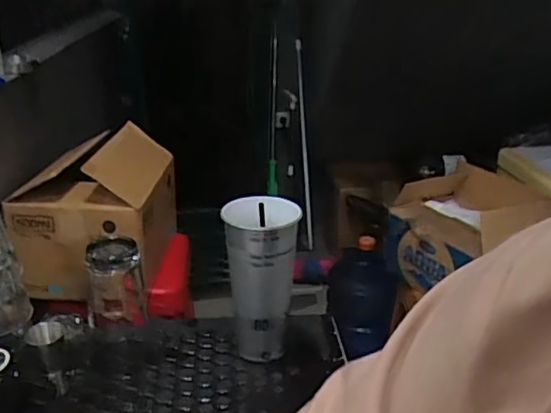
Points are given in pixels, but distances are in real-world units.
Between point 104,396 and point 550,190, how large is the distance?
5.774 feet

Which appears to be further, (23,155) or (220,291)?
(220,291)

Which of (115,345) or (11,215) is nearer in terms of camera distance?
(115,345)

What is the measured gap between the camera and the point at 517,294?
251 mm

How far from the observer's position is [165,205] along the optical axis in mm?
1459

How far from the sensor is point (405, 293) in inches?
83.00

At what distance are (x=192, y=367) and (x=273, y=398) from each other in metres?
0.105

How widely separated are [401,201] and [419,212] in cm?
8.0

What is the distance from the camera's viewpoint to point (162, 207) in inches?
57.52

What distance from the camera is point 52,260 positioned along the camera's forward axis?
1199 mm

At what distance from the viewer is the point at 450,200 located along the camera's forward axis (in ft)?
6.669

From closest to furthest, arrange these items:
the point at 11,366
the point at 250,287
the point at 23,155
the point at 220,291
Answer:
1. the point at 11,366
2. the point at 250,287
3. the point at 23,155
4. the point at 220,291

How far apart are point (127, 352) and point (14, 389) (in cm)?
12.9

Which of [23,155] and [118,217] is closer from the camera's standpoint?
[118,217]

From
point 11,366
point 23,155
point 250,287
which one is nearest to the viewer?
point 11,366

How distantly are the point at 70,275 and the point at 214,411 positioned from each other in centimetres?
70.6

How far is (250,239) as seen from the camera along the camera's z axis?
0.630 metres

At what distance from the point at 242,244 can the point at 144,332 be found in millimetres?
199

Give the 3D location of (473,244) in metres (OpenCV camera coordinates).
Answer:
(0.601, 0.114, 1.814)

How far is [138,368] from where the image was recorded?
67.5cm

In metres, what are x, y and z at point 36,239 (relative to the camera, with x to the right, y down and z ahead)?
(-0.476, 0.066, 1.173)

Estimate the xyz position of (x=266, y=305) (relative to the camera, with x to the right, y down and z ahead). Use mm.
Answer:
(-10, 111, 663)

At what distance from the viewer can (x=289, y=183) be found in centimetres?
292.7
